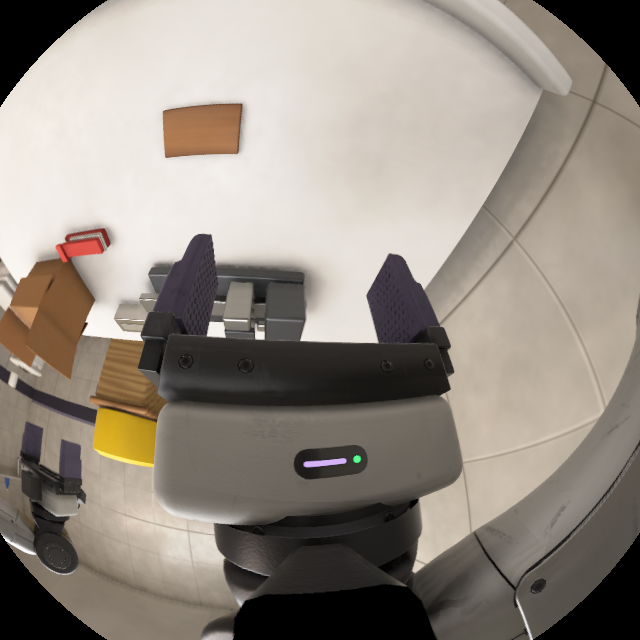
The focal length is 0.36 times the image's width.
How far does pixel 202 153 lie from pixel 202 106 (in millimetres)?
56

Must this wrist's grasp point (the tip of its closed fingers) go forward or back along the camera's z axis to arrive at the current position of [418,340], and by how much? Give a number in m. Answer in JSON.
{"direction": "back", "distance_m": 0.028}

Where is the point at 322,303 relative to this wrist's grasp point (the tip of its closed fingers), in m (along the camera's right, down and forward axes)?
(0.016, -0.001, 0.312)

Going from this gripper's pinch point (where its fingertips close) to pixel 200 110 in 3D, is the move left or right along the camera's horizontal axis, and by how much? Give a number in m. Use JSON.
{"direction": "left", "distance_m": 0.110}

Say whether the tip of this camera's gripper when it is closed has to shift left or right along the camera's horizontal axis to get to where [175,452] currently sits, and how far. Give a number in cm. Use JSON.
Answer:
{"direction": "left", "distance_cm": 2.4}

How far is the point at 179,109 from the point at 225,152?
78 mm

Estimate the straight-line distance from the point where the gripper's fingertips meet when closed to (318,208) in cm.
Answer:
18.6

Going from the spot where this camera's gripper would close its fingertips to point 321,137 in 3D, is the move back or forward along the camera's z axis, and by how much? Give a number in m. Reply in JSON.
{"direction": "forward", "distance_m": 0.069}

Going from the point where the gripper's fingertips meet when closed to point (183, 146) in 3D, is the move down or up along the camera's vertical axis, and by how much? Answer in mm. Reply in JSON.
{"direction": "up", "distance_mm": 160}

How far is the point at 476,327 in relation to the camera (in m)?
0.362

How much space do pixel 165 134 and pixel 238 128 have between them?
0.085 meters

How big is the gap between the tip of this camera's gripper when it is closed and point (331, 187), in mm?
182

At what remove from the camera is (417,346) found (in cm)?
7.9

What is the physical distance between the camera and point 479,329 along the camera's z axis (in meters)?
0.354

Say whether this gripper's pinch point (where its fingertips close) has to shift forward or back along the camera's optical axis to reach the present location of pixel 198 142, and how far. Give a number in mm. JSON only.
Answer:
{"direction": "forward", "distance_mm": 46}

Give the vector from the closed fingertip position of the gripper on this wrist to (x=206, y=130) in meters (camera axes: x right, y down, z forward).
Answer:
(-0.107, -0.169, 0.037)

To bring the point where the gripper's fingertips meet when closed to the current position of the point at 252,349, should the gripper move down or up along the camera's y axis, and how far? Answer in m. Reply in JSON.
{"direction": "down", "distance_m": 0.038}

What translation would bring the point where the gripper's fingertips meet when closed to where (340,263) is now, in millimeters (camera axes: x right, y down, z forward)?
(44, -60, 231)

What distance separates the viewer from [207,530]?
43.74 inches

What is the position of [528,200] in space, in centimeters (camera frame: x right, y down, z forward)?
(33.1, -18.9, 22.5)
